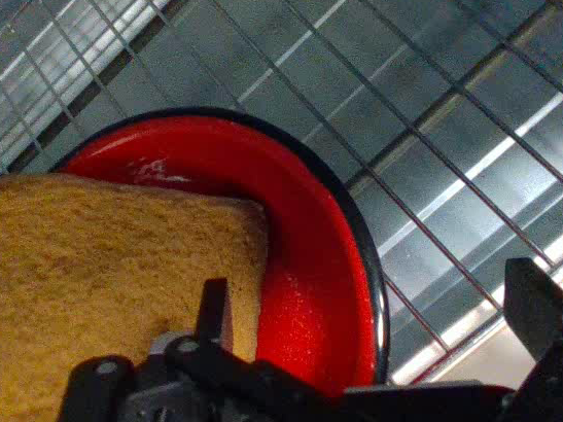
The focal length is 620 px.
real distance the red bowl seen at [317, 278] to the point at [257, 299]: 2.3 cm
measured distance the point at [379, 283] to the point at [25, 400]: 12.0 cm
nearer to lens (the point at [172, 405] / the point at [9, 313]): the point at [172, 405]
